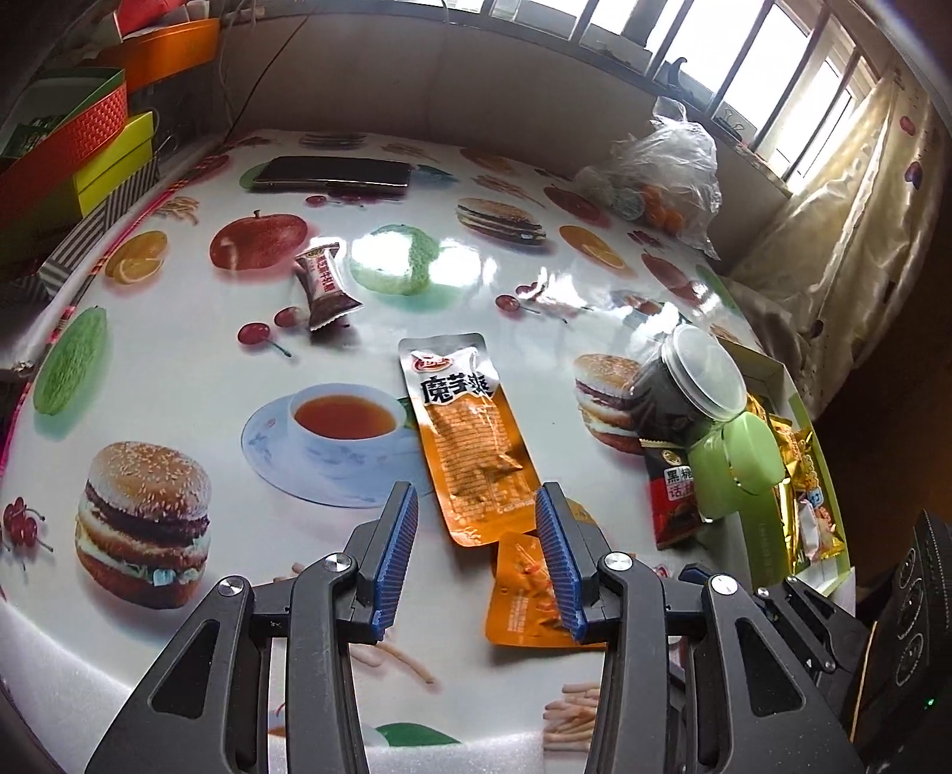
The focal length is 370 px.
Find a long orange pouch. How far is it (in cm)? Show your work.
Location: (469, 434)
Edges: (423, 449), (515, 421)
Span in pixels = √((515 - 423)² + (449 - 421)²) = 96 px
Real span ≈ 5.1 cm
Depth = focal length · real span / span in pixels = 370 · 5.1 / 96 = 19.7 cm
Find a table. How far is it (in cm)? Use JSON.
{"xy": [178, 370], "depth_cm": 16.0}
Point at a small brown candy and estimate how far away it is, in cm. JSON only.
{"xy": [326, 286], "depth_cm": 19.9}
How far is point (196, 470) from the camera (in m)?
0.138
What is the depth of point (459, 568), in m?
0.153
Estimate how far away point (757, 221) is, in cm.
55.1
